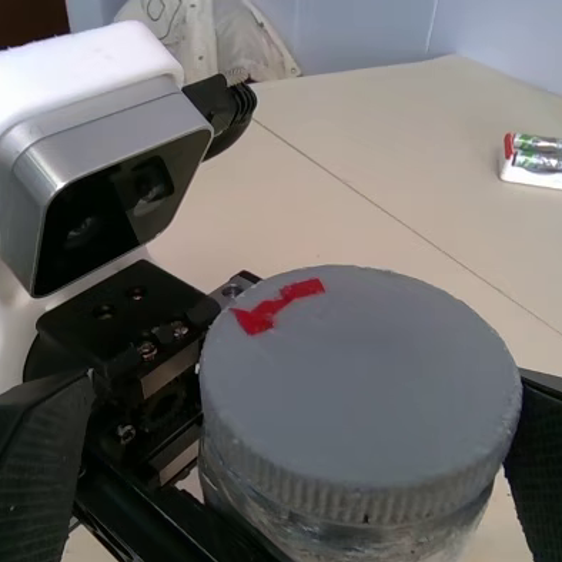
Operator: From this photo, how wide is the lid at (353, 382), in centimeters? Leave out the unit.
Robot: 4.6
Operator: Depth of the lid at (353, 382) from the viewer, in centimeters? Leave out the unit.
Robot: 8.2
